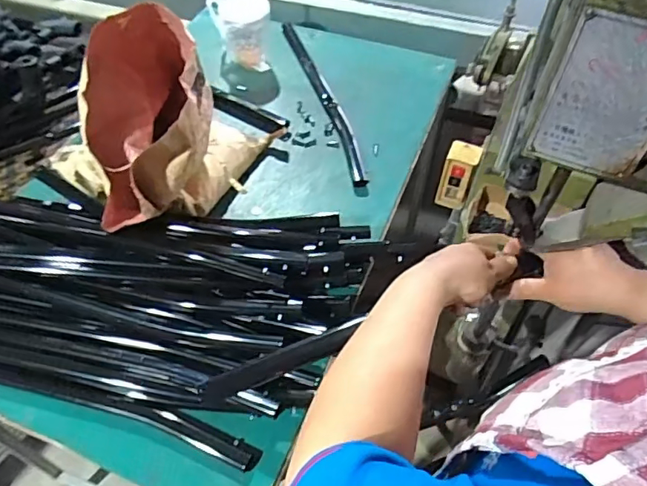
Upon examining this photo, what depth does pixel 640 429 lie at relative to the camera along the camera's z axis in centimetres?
21.0

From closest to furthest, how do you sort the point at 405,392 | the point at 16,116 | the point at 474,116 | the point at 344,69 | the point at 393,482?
the point at 393,482, the point at 405,392, the point at 16,116, the point at 344,69, the point at 474,116

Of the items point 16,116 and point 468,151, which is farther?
point 16,116

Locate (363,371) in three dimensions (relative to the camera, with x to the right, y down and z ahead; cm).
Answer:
(2.8, 9.1, 36.9)

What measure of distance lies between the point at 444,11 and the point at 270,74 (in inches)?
18.35

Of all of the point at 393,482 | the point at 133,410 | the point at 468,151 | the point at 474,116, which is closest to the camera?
the point at 393,482

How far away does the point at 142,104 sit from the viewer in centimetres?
79.1

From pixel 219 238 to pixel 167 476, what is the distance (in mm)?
330

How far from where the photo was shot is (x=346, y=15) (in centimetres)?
122.8

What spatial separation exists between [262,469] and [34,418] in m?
0.301

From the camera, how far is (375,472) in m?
0.273

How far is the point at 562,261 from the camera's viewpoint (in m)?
0.513

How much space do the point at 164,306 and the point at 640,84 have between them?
0.576 meters

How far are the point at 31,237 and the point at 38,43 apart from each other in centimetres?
52.0

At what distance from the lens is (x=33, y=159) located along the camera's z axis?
95.2cm

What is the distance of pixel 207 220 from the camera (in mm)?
801

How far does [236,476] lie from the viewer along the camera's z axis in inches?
24.25

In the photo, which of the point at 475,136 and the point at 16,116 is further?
the point at 475,136

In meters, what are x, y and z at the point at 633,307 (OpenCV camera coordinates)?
(0.283, 0.060, 0.484)

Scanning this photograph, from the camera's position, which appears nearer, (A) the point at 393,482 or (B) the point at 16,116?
(A) the point at 393,482

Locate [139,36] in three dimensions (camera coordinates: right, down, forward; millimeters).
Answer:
(-252, -280, 735)

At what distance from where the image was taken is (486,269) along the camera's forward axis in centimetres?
49.3

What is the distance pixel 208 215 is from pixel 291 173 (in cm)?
18.4
